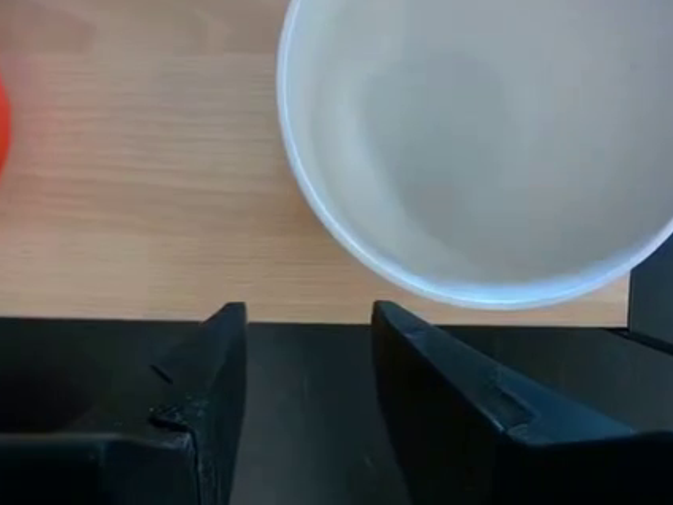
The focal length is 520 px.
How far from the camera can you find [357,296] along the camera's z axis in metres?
0.24

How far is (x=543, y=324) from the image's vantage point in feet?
0.84

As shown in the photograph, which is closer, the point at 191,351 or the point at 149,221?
the point at 191,351

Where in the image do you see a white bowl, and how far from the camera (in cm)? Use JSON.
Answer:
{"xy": [505, 118], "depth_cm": 24.6}

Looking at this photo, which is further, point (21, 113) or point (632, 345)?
point (632, 345)

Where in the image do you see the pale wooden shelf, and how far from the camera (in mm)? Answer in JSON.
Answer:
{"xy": [132, 165], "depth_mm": 228}

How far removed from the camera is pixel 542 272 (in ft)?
0.65

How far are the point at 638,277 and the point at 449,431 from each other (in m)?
0.28

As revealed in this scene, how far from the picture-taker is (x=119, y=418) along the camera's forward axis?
0.06 meters

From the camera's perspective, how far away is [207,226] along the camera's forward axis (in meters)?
0.23

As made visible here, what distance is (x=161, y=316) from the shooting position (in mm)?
236

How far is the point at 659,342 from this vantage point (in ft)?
1.03

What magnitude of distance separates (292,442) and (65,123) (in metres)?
0.21

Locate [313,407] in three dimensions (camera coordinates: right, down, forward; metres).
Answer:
(-0.014, 0.087, 0.293)

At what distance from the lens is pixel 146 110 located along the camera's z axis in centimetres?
22.7

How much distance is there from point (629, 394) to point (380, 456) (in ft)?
0.48

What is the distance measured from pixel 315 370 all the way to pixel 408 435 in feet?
0.68

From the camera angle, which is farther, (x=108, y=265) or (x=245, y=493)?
(x=245, y=493)

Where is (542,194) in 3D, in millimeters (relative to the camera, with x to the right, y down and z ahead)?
(86, -25, 231)
